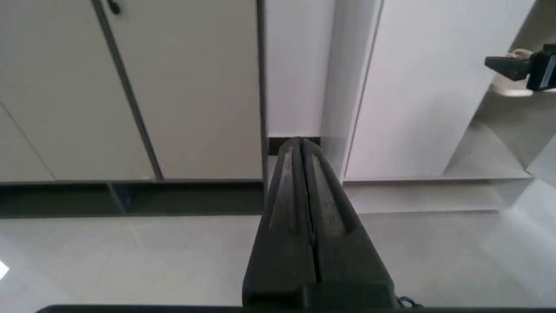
<question>What's the 3D distance point <244, 171> to the pale floor located at <130, 269>, in millimetres? No need to be exact.</question>
<answer>345 millimetres</answer>
<question>distance from camera to point <244, 171>, in millimetres? No need to be exact.</question>
<answer>658 millimetres</answer>
<question>What distance is point <495, 184> from the camera at, in millimetres? No need to be exact.</question>
<answer>806 millimetres</answer>
<question>Is point <448, 249> farther from the camera than point <369, 127>? Answer yes or no.</question>
<answer>yes</answer>
